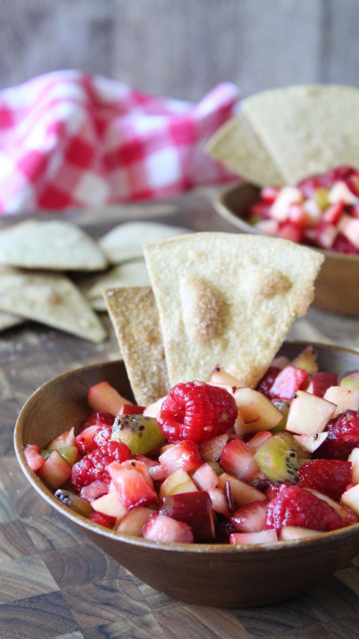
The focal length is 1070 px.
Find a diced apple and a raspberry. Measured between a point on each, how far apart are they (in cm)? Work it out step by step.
Diced apple: pixel (192, 512), depth ≈ 28.6 cm
Raspberry: pixel (196, 412), depth ≈ 30.7 cm
Offset in the image plane ≈ 2.5 cm
Depth offset = 30.7 − 28.6 = 2.1 cm
Distance = √(offset in the image plane² + depth offset²) = √(2.5² + 2.1²) = 3.3 cm
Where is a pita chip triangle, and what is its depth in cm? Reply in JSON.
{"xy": [228, 300], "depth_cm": 38.6}
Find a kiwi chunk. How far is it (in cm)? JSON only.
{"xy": [280, 458], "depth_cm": 30.7}
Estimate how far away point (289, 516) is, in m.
0.28
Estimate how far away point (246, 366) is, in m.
0.37
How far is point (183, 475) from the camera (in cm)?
29.9
